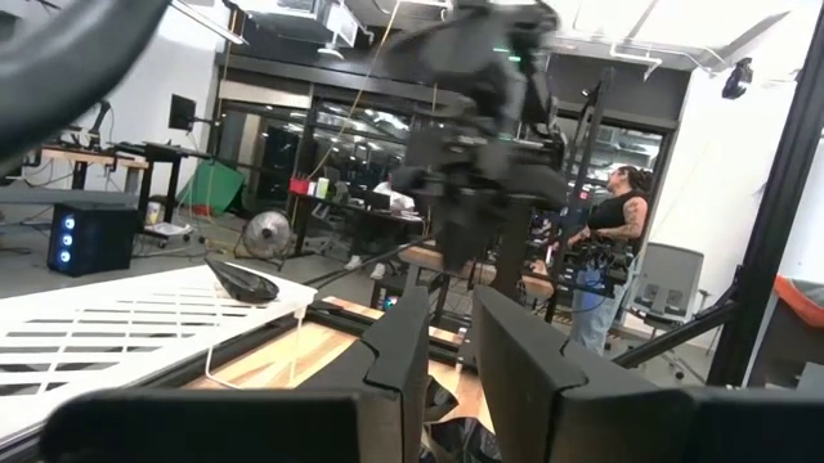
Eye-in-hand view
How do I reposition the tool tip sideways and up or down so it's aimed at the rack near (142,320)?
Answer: left 0.242 metres, then down 0.132 metres
